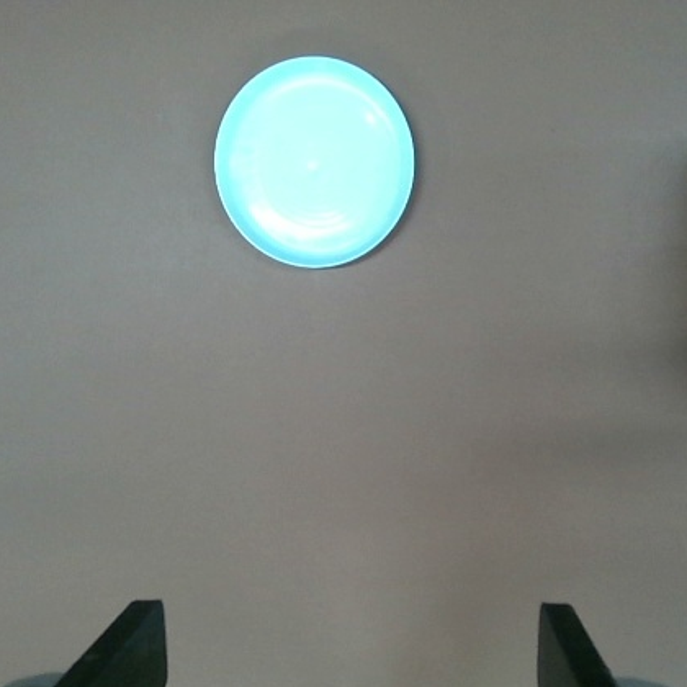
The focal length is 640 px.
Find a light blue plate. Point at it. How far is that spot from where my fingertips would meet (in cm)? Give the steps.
Where the fingertips would meet: at (351, 639), depth ~ 16.4 cm
Light blue plate: at (314, 151), depth ~ 58.9 cm
Forward = object depth - fingertip depth = 58.9 - 16.4 = 42.5 cm
Right of the fingertips ~ -6.1 cm
Down from the fingertips ~ -29.3 cm
Straight-line distance = sqrt(forward**2 + right**2 + down**2) = sqrt(42.5**2 + (-6.1)**2 + (-29.3)**2) = 52.0 cm
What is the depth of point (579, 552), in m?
0.655
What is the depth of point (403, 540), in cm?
66.3
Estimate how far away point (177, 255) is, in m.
0.619
